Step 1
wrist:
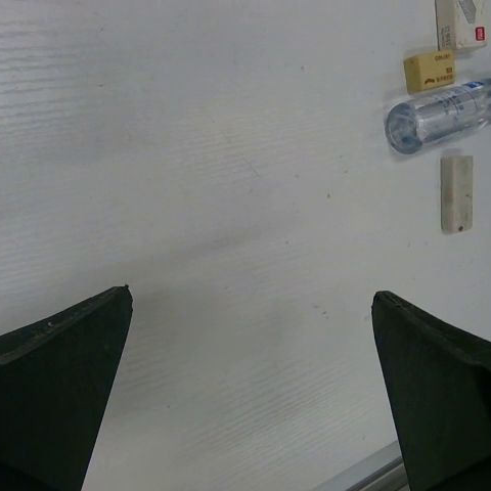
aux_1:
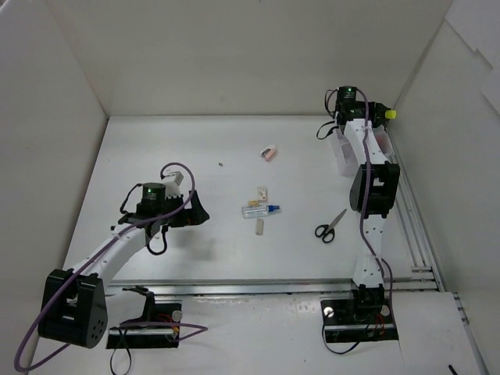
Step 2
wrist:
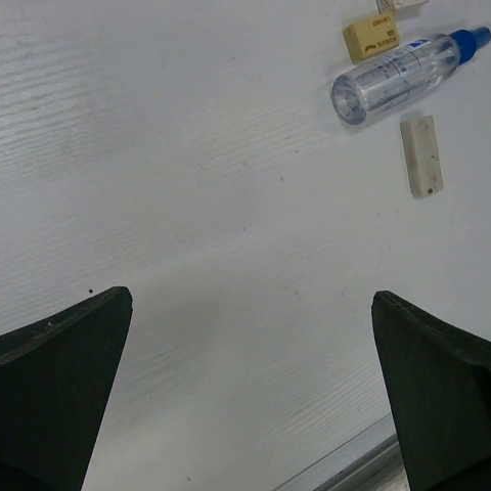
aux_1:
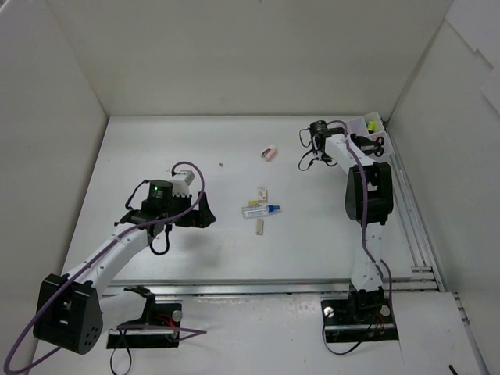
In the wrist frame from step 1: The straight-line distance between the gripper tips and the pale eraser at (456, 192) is 201 millimeters.
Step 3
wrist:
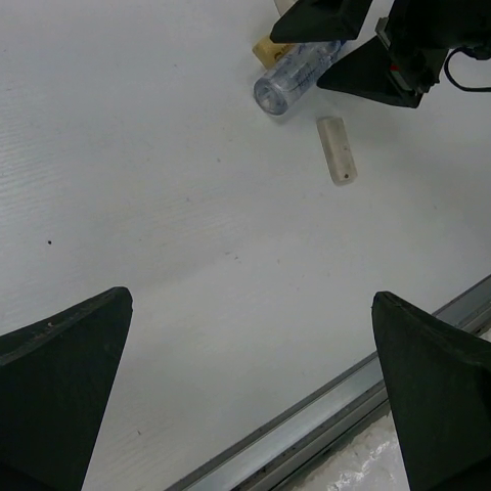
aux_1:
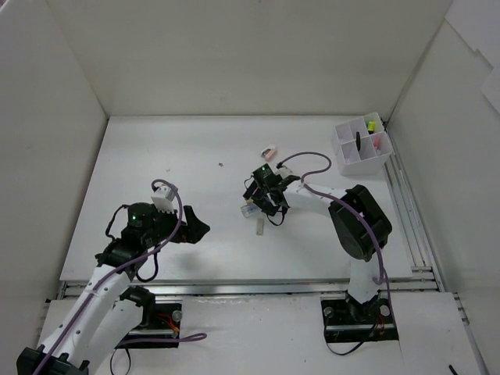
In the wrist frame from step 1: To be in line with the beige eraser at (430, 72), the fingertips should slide 111 millimeters to the right.
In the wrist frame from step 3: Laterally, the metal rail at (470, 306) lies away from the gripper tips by 221 millimeters to the right.
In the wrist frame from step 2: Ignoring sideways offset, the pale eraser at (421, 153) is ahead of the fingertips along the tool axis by 146 millimeters.
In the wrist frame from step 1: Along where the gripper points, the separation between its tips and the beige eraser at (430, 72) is 168 millimeters.
